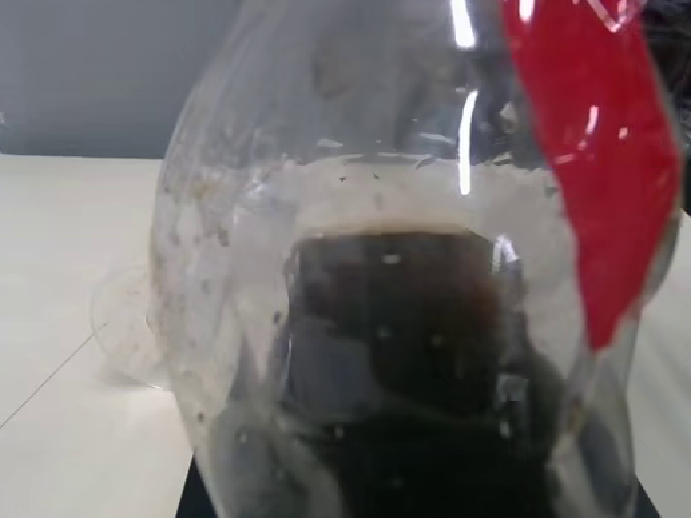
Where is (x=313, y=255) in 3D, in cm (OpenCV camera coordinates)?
(-0.8, -0.1, 13.9)

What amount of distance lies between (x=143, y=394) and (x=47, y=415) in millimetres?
47

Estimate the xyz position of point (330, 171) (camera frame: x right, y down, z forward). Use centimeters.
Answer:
(-0.5, -3.3, 20.0)

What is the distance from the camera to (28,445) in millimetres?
238

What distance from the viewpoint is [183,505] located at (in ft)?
0.208

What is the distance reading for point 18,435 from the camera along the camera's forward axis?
24.3 centimetres

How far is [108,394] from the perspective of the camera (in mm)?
265

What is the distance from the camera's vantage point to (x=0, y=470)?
0.225 metres

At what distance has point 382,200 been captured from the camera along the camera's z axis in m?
0.198

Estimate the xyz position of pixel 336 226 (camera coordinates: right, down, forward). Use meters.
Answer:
(-0.003, -0.011, 0.181)

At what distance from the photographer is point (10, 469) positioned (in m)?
0.225

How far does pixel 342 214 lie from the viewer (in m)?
0.191

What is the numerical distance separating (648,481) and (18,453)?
10.75 inches

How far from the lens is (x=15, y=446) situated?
0.237 metres
